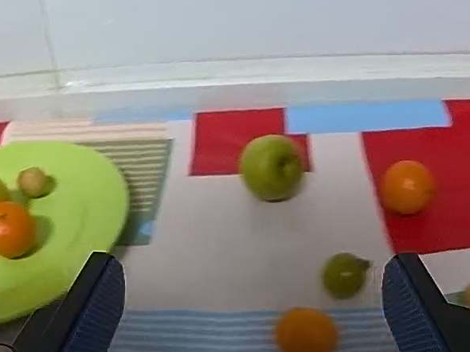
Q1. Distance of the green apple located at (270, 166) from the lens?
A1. Roughly 36.4cm.

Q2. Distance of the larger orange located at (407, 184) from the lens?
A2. Roughly 34.4cm.

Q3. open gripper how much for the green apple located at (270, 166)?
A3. Roughly 5.0cm.

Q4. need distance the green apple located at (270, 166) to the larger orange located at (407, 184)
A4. Roughly 10.2cm.

